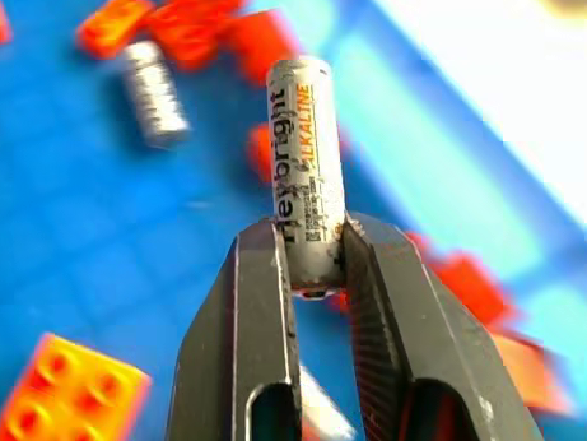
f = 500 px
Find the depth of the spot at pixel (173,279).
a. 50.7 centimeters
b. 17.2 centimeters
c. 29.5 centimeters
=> b
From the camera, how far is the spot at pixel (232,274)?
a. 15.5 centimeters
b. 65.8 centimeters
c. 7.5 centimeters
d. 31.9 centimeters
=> c
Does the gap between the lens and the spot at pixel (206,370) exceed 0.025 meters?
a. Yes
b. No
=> a
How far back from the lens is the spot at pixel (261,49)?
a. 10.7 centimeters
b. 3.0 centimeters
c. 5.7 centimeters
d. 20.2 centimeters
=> d
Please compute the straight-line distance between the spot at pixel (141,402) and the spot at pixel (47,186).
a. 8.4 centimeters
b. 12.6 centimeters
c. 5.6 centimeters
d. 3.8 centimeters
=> a
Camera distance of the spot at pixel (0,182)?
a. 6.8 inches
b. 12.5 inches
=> a
